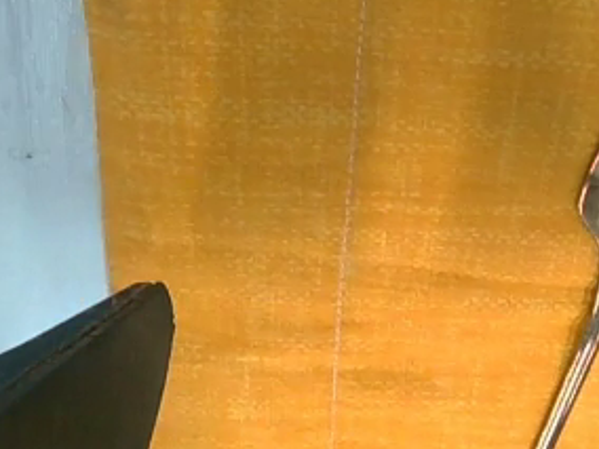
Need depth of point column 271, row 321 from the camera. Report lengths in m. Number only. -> 0.179
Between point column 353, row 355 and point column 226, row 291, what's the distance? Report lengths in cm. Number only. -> 3.2
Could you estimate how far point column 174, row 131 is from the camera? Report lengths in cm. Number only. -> 15.3
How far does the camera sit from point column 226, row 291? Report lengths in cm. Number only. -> 17.5
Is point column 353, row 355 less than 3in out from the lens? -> No
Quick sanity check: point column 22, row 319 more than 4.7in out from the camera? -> Yes
